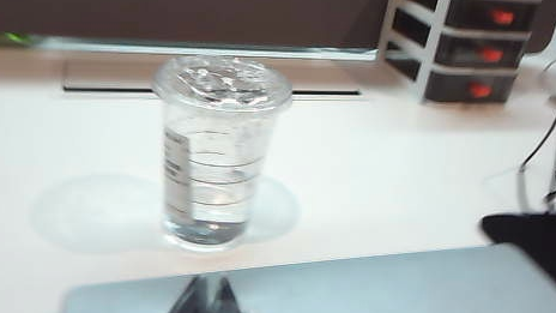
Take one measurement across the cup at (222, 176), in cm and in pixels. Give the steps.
True size ≈ 13.9 cm
Edges: (222, 56), (222, 248)
Size in the image = 248 − 56 = 192 px
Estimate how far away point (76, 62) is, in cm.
68.2
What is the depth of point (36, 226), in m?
0.389
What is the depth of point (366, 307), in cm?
33.3
